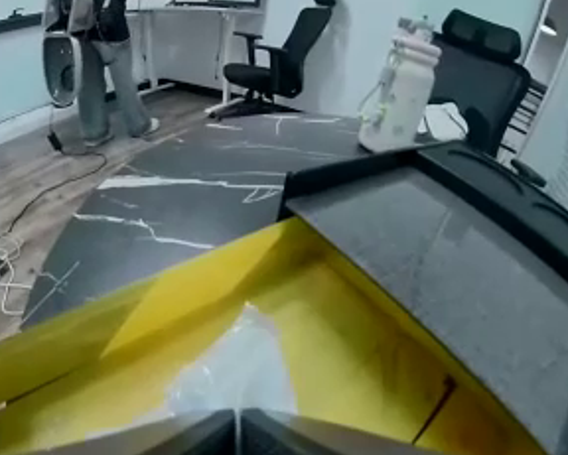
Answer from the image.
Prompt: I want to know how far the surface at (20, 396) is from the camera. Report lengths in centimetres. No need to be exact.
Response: About 10 cm from the camera.

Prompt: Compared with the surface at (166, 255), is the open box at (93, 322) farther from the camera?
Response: No

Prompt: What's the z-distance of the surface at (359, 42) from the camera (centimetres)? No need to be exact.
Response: It's roughly 217 cm from the lens.

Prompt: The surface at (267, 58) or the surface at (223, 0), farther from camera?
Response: The surface at (267, 58), by depth.

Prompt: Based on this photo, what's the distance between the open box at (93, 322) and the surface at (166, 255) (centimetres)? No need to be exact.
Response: Just about 10 cm.

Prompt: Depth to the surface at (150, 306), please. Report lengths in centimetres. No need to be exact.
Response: It's about 14 cm away.

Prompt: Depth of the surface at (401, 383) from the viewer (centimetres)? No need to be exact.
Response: I'd estimate 16 cm.

